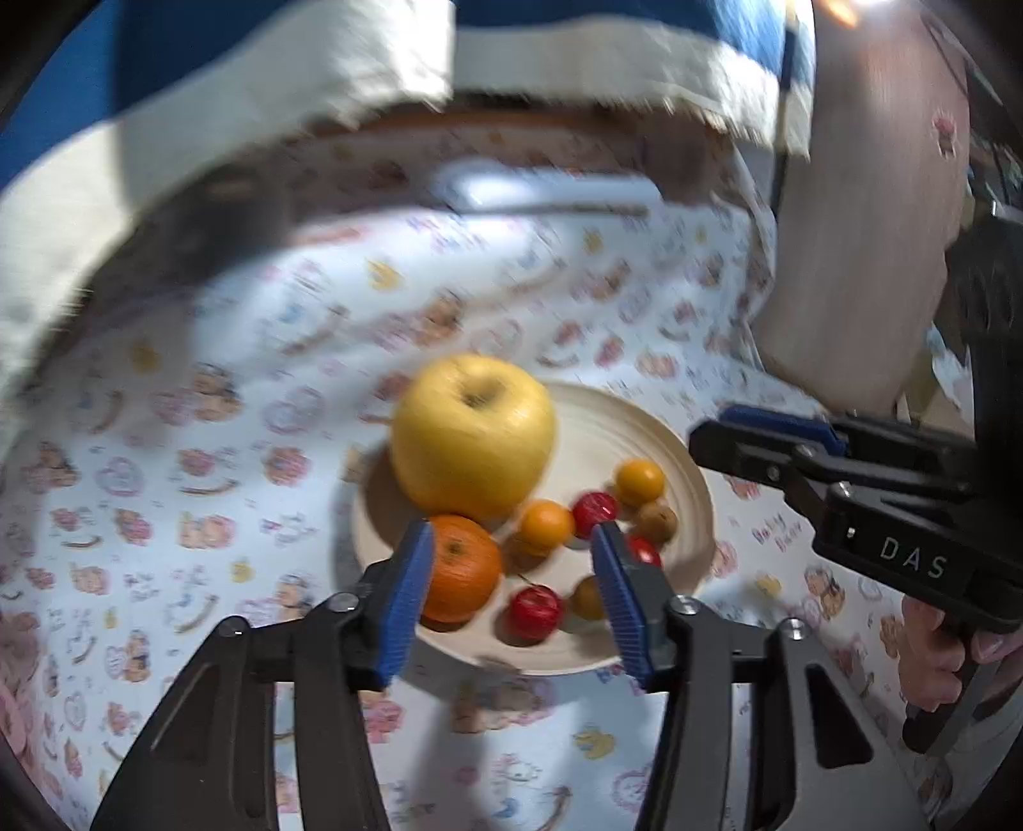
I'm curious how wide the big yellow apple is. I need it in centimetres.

7.8 centimeters

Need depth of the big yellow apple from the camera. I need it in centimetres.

17.2 centimeters

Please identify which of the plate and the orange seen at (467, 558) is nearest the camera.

the orange

